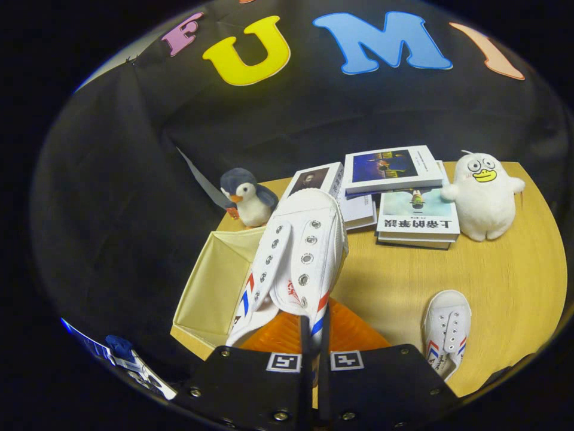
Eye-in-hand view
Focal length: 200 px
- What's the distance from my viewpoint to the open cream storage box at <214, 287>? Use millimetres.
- Maybe 406mm.
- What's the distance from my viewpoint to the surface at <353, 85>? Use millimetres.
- Maybe 454mm.
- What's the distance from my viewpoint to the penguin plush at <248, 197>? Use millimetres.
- Maybe 527mm.
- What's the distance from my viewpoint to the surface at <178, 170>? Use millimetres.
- Maybe 946mm.
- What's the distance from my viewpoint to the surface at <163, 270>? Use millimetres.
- Maybe 881mm.
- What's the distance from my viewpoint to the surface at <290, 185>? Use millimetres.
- Maybe 599mm.
